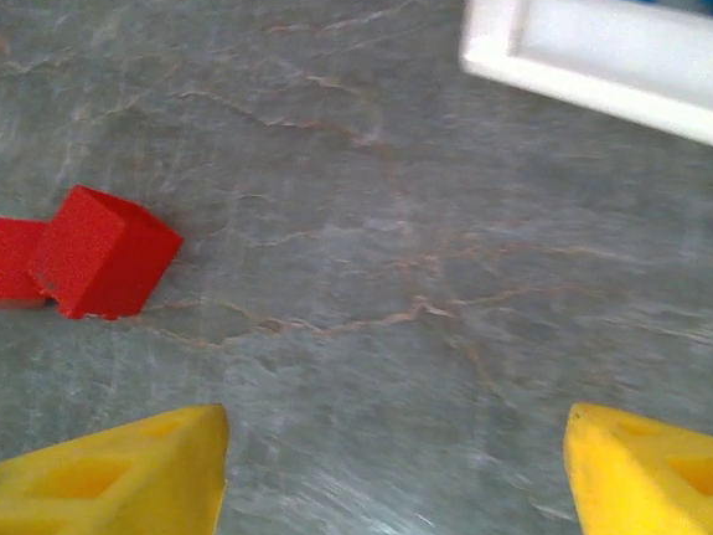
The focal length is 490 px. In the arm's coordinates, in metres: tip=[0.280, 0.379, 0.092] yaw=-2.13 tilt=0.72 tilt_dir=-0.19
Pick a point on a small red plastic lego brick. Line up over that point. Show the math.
Small red plastic lego brick: pixel (103, 253)
Going straight down, the gripper lands at: (463, 395)
Gap right in the picture ~ -0.122 m
Gap up in the picture ~ 0.049 m
Picture right, in the arm's axes = (cos(yaw), sin(yaw)) = (cos(-2.13), sin(-2.13)) = (-0.531, -0.848)
Picture up, in the arm's axes = (-sin(yaw), cos(yaw)) = (0.848, -0.531)
Move = gap right * picture right + gap up * picture up = -0.122 * (-0.531, -0.848) + 0.049 * (0.848, -0.531) = (0.106, 0.077) m
New position = tip + move = (0.280, 0.379) + (0.106, 0.077) = (0.386, 0.456) m
Distance to move = sqrt(0.106**2 + 0.077**2) = 0.131 m
Lined up before the move (within 0.02 m)? 0.131 >= 0.02, so no
